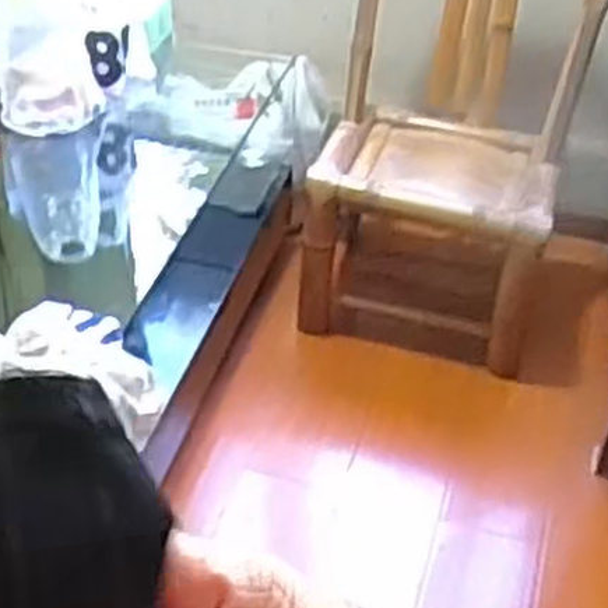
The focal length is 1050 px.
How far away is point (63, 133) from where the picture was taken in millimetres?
1596

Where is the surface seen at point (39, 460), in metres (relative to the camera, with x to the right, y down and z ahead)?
(-0.056, 0.033, 0.218)

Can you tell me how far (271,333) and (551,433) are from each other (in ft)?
1.809

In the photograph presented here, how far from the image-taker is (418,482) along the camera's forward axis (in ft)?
5.492

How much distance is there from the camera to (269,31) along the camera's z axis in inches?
88.60

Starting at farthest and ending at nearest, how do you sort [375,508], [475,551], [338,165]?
1. [338,165]
2. [375,508]
3. [475,551]

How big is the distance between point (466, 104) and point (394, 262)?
0.330 m

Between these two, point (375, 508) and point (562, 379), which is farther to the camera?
point (562, 379)

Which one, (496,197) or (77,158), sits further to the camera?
(496,197)

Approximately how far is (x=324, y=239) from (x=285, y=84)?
1.203 ft

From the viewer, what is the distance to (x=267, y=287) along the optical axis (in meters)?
1.950

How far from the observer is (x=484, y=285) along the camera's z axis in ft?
5.949

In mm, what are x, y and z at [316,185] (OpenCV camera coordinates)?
(21, -199, 1768)

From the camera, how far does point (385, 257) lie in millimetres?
2075

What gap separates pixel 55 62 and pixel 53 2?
0.301 ft

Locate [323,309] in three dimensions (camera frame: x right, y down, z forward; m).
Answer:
(0.035, 0.011, 1.877)

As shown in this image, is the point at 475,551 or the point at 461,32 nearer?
the point at 475,551

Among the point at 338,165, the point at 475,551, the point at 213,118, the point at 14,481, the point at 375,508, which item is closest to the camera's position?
the point at 14,481

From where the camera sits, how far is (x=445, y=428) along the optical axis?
1843mm

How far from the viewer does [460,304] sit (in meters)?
1.878

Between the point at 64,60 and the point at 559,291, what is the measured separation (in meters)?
0.953

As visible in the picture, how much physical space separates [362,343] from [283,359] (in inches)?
6.07

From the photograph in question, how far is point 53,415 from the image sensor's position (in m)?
0.224
